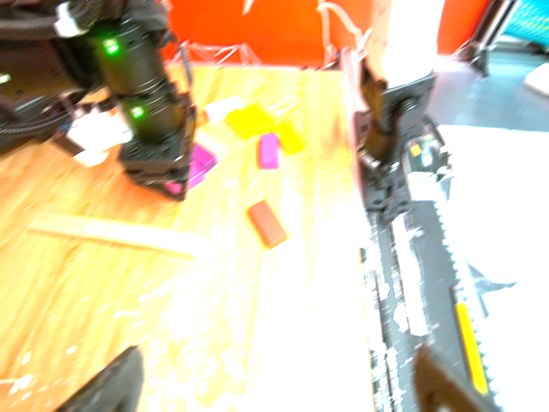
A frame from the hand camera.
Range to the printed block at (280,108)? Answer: 0.479 meters
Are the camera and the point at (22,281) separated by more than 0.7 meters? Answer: no
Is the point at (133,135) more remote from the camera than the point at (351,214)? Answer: no
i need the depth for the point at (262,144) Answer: 0.430 meters
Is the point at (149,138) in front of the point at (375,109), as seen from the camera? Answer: yes
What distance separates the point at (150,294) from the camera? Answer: 0.319 meters
